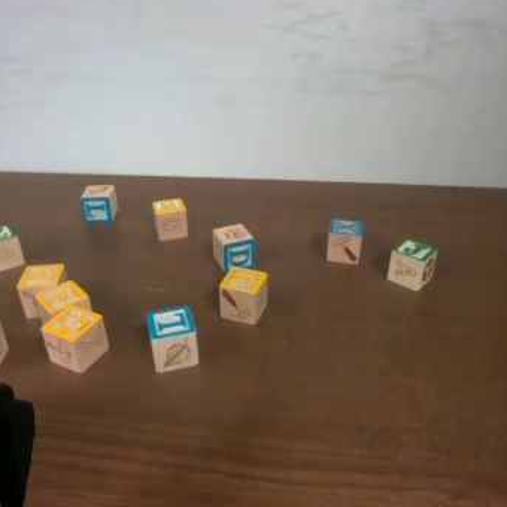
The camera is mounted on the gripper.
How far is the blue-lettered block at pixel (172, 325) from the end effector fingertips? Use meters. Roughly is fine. 0.25
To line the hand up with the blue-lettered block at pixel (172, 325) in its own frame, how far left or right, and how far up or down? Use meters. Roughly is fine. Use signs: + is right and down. [-0.06, 0.12]
